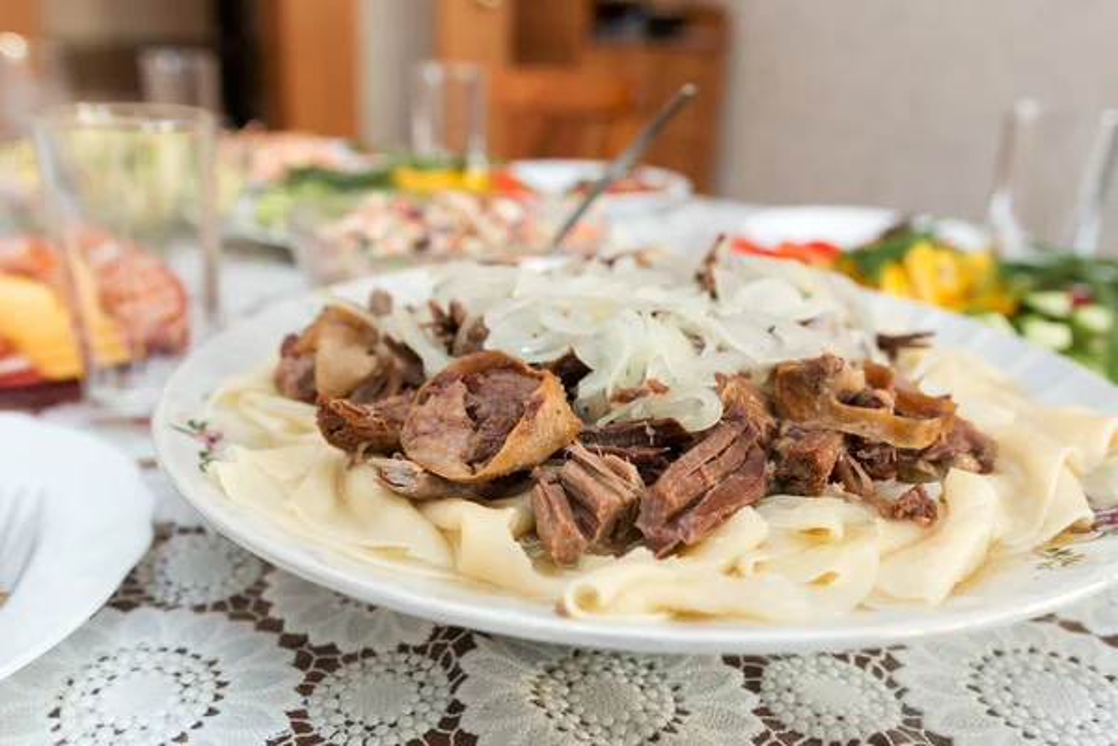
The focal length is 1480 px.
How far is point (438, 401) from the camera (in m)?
0.580
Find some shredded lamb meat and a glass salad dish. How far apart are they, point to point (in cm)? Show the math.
Shredded lamb meat: pixel (487, 418), depth ≈ 57.7 cm
Glass salad dish: pixel (427, 232), depth ≈ 88.0 cm
Gap in the image plane ≈ 11.3 cm
Depth gap = 88.0 − 57.7 = 30.3 cm
Straight-line distance = √(gap in the image plane² + depth gap²) = √(11.3² + 30.3²) = 32.3 cm
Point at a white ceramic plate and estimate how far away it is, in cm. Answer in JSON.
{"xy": [845, 226], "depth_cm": 110.1}
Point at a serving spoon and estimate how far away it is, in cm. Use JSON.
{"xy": [627, 159], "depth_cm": 80.3}
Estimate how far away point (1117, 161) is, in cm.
106.8
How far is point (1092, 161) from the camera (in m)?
1.070
